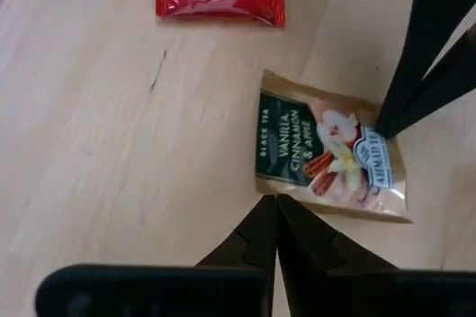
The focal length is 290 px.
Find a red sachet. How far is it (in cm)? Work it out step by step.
Position in the image: (260, 6)
Edges: (156, 9), (283, 9)
Size in pixels = 283 - 156 = 127 px
Physical size ≈ 6.5 cm
Distance from the camera = focal length · physical size / size in pixels = 290 · 6.5 / 127 = 14.8 cm
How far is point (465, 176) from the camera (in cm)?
16.1
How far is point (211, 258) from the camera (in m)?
0.060
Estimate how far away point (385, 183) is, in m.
0.150
